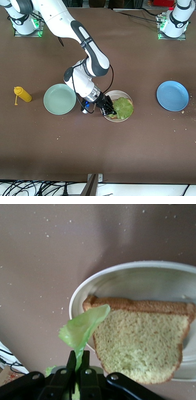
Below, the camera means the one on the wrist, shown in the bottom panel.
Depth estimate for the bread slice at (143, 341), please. 18.8 centimeters.
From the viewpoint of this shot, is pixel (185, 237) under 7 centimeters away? No.
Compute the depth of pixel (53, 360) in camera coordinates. 44.8 centimeters.
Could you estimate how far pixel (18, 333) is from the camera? 39.4 centimeters.
